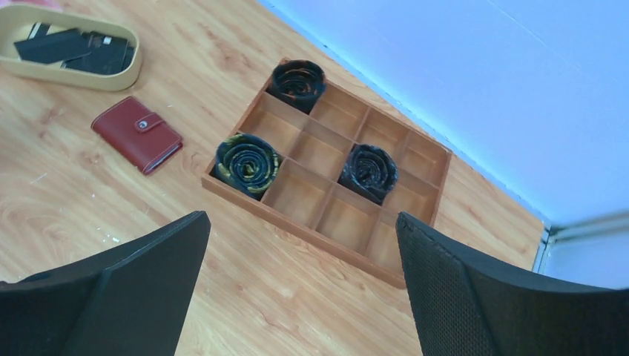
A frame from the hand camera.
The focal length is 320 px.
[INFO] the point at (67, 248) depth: 0.402 m
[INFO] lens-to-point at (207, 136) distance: 0.508 m
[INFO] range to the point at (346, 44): 0.622 m
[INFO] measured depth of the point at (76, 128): 0.458 m
